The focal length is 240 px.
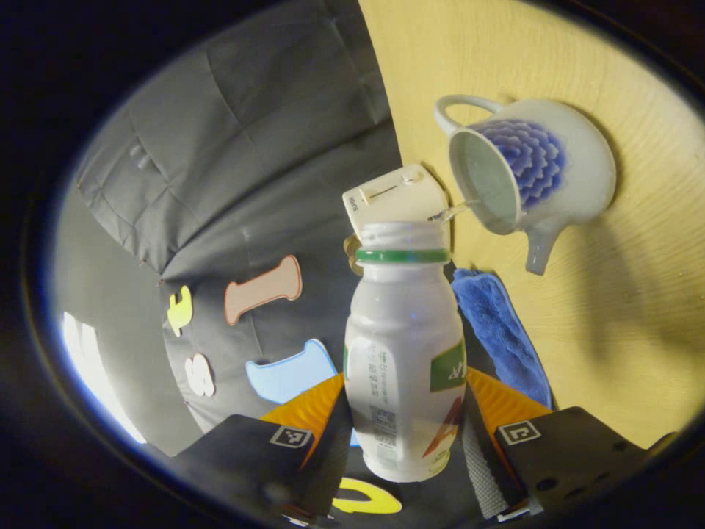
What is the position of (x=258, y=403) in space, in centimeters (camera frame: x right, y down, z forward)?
(-31.5, 47.1, 56.6)

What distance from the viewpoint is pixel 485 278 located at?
0.987ft

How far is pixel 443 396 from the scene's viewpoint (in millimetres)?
74

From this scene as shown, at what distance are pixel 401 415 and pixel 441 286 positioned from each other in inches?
2.36

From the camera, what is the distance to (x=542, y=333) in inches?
8.09

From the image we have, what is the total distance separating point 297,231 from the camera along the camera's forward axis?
0.658m

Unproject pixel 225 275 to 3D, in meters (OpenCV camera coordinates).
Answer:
(-0.434, 0.037, 0.712)

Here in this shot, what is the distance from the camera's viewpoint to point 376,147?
1.908 feet

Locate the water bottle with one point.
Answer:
(405,353)

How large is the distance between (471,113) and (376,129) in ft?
1.580

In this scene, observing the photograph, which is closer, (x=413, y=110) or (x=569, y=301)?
(x=569, y=301)

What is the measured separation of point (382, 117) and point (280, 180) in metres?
0.346

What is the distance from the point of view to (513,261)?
22.9 cm

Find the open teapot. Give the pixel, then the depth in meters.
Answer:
(534, 173), 0.070 meters

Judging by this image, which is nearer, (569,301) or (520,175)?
(520,175)

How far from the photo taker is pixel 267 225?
67.0 centimetres

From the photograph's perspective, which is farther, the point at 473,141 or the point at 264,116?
the point at 264,116

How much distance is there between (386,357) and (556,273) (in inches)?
7.41

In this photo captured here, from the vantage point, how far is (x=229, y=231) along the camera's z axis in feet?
2.283
